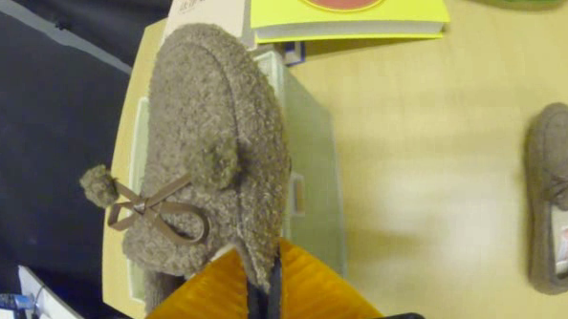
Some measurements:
Q1. What is the distance between the camera and the spot at (133, 182), in centimeters?
A1. 34.0

Q2. what is distance of the spot at (447, 275) to the camera
In centimeters, please.
A2. 31.2

Q3. Is distance camera to the spot at (95, 252) smaller than 60 cm?
A3. No

Q4. Checking: how far is the spot at (162, 15) from my camera right now, in centimeters?
A4. 72.2

Q5. How much distance lies between the spot at (133, 182) and the spot at (447, 275), point to point, in centimeters?
A5. 39.1

